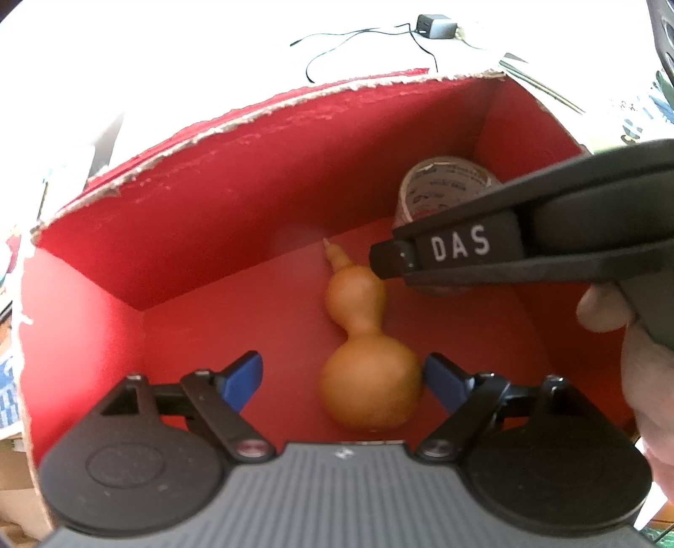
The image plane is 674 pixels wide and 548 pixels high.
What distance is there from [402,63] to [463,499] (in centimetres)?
49.7

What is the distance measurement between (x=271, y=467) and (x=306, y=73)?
46.5cm

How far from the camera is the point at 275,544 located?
3.5cm

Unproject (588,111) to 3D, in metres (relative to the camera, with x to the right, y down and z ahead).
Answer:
(0.392, -0.273, 0.345)

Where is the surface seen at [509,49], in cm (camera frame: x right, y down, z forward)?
(28.2, -40.2, 38.9)

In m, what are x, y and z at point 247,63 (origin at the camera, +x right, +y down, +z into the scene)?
(-0.164, -0.349, 0.405)

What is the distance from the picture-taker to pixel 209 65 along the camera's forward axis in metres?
0.398

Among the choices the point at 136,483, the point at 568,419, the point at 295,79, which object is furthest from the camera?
the point at 295,79

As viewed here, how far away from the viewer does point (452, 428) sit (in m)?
0.067

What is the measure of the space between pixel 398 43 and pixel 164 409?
56.0 cm

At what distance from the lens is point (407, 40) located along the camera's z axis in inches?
16.32

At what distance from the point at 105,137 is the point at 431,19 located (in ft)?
2.064

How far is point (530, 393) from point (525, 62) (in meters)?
0.582

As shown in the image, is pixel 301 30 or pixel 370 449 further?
pixel 301 30

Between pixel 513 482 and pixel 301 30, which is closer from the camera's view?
pixel 513 482

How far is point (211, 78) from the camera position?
396 mm

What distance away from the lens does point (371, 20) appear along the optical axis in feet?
1.307

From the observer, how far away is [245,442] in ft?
0.201

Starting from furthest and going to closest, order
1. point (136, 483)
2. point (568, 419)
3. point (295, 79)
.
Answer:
1. point (295, 79)
2. point (568, 419)
3. point (136, 483)

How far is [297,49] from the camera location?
0.413 m

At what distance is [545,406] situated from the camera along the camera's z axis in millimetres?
70

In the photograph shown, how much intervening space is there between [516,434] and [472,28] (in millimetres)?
599

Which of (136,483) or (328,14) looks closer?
(136,483)
